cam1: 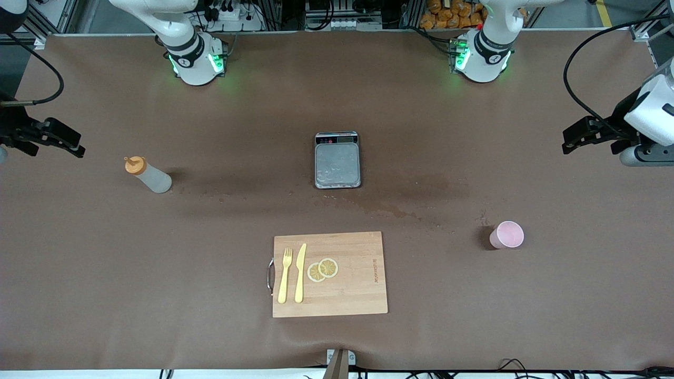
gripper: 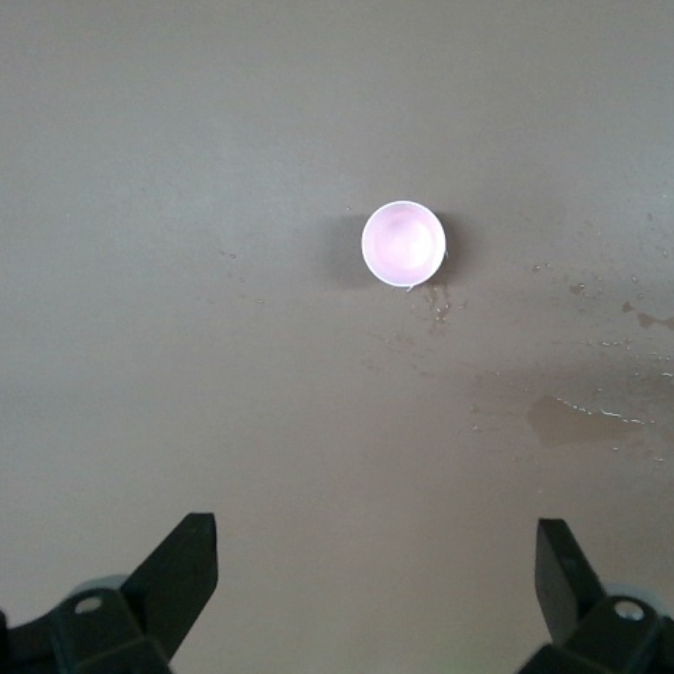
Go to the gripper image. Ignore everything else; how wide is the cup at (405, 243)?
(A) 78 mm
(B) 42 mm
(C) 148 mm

(A)

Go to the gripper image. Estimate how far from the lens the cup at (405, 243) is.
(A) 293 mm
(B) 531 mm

(B)

